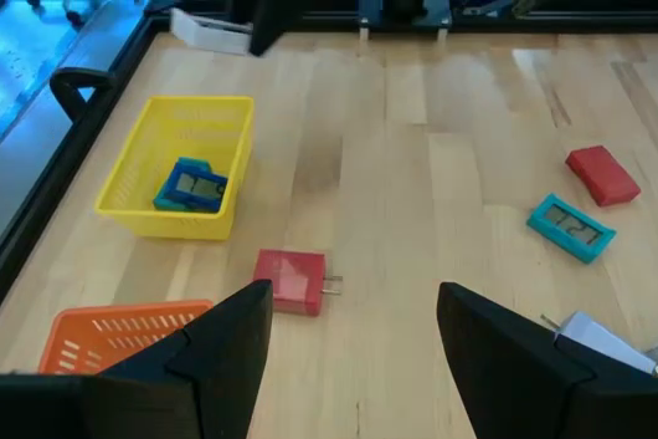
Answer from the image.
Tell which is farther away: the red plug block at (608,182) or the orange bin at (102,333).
red plug block
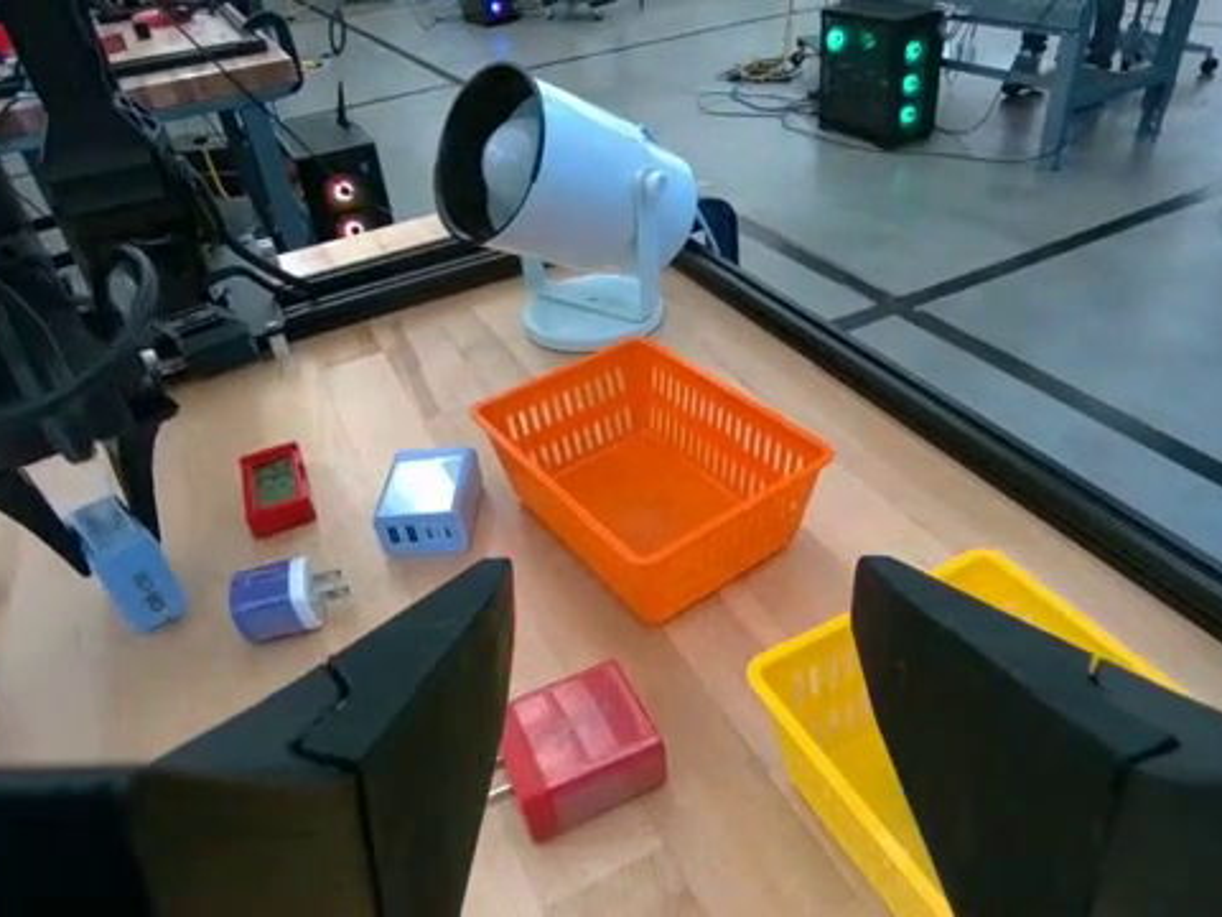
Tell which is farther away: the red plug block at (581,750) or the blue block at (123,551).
blue block
